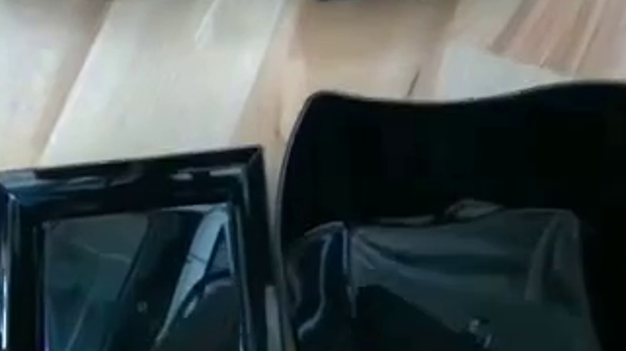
> Which side edge, right or left, could the small square plate at [129, 283] reach only after the longer sideways trip? Return JSON.
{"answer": "right"}
> If the camera pans right, will the larger wavy-edged square dish at [548, 256] drift toward the middle of the frame? Return JSON.
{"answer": "yes"}
